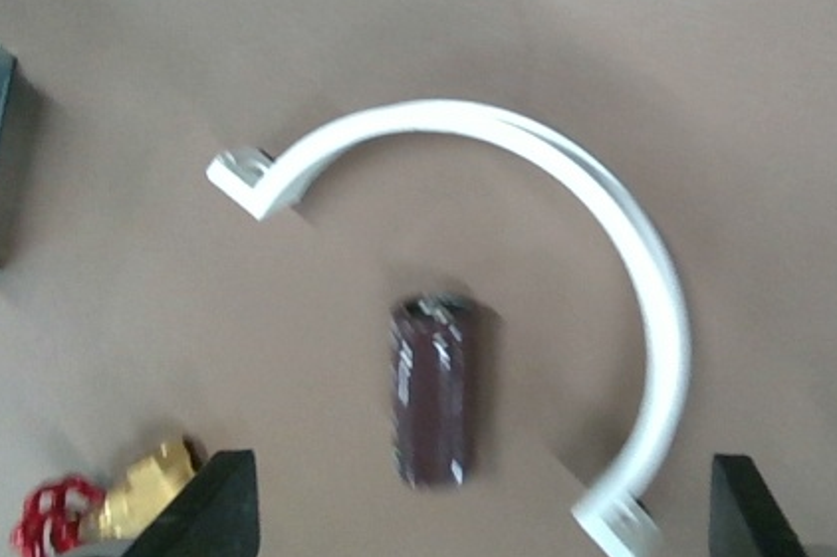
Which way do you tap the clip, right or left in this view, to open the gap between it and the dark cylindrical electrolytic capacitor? Right
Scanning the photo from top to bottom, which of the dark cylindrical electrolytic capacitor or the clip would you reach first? The clip
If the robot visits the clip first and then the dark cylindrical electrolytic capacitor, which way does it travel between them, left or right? Left
